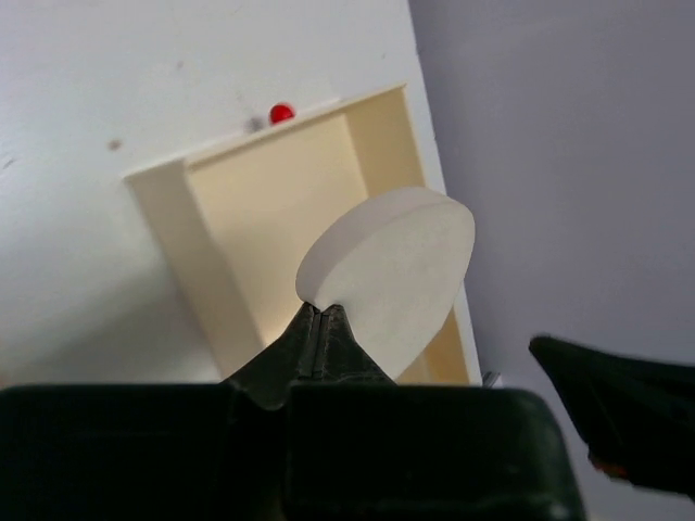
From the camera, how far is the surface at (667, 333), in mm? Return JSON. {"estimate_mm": 533}
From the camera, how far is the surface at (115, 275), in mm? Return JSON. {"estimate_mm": 260}
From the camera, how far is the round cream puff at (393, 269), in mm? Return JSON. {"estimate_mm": 157}
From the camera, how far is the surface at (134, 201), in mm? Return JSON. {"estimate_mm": 267}
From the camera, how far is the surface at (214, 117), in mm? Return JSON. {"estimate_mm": 308}
